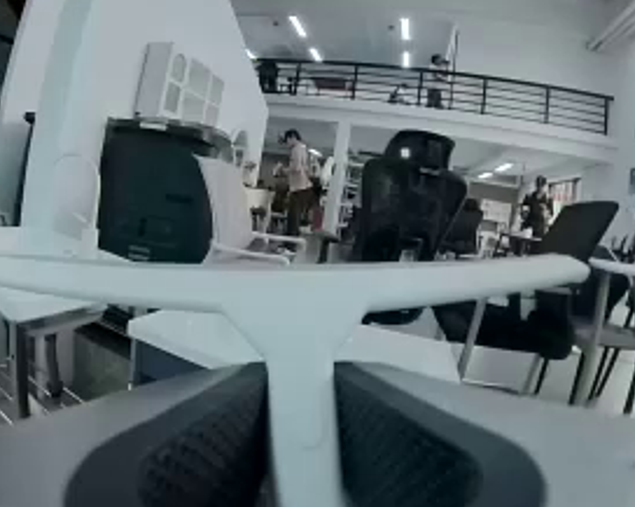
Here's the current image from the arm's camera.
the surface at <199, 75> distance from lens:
2.86 m
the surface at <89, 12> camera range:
1.04 m
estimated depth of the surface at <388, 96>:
6.06 m
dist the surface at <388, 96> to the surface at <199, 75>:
4.22 m
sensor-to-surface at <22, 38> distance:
1.50 m
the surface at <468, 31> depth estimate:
5.31 m
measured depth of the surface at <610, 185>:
4.89 m
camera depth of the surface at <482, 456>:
0.06 m
